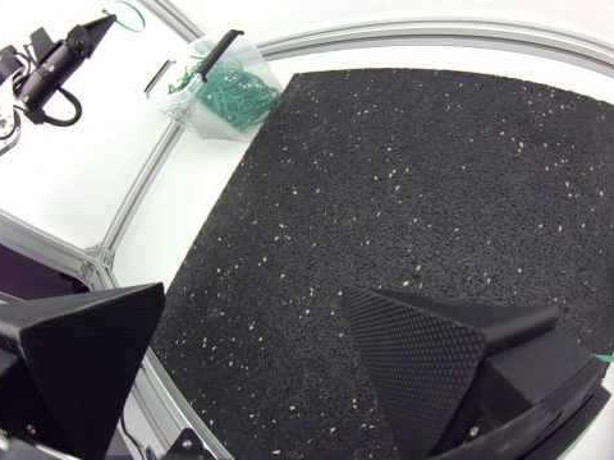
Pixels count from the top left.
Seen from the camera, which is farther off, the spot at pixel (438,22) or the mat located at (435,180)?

The spot at pixel (438,22)

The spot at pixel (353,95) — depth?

Around 16.5in

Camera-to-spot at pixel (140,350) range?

Around 3.0in

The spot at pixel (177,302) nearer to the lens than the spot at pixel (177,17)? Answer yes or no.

Yes

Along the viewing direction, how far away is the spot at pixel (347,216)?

Around 13.5in

